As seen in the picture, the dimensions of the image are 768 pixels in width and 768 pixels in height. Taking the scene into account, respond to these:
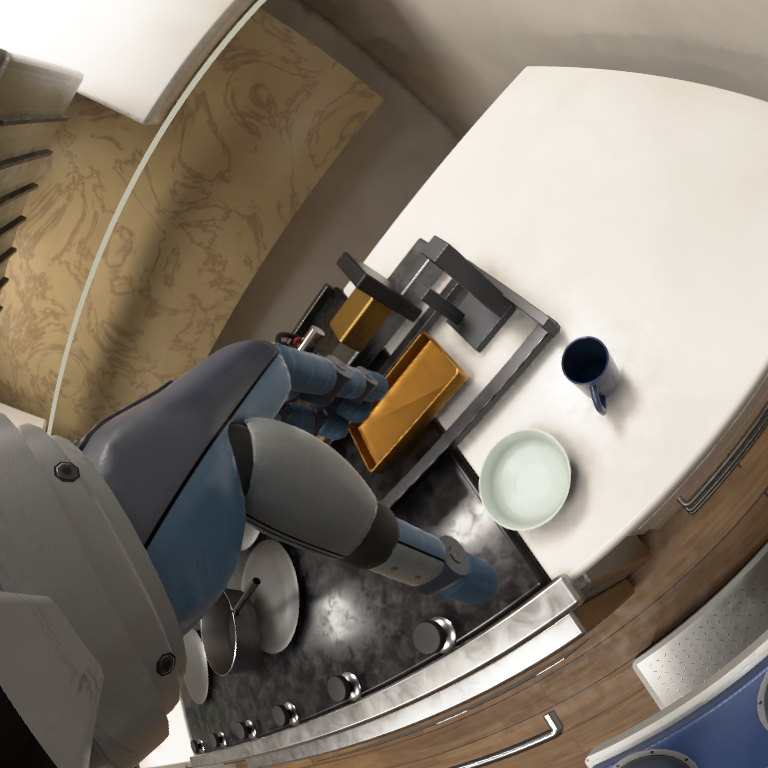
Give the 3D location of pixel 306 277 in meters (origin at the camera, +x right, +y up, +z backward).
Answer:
(-0.559, 0.768, -2.729)

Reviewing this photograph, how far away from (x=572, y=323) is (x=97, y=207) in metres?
2.140

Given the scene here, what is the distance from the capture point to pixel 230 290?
2101 mm

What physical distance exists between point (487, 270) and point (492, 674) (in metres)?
0.918

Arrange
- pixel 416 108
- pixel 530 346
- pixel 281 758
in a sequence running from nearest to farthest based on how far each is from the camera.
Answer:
pixel 530 346 < pixel 281 758 < pixel 416 108

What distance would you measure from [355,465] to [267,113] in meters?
1.756

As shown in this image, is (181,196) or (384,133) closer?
(181,196)

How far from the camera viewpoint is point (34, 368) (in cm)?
177.0

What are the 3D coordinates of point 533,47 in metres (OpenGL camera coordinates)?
(0.548, 1.233, -0.994)

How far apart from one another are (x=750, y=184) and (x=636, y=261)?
292 mm

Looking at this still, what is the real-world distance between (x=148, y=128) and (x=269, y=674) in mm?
2299

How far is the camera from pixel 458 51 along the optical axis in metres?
1.335

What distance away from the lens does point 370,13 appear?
1.364 meters

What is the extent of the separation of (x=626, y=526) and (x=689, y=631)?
0.838 m

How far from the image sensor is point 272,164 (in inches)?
69.57

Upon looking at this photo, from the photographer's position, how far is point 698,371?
0.450 meters

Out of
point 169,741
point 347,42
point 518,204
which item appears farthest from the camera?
point 347,42

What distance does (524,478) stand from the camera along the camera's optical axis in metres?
0.609

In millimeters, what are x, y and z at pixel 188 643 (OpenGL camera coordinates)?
(-849, -1127, -1302)

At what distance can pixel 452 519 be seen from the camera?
70.1 centimetres

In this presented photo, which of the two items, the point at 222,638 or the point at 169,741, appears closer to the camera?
the point at 222,638

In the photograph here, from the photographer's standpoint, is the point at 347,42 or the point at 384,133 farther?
the point at 384,133

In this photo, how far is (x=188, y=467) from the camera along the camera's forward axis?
6.1 cm
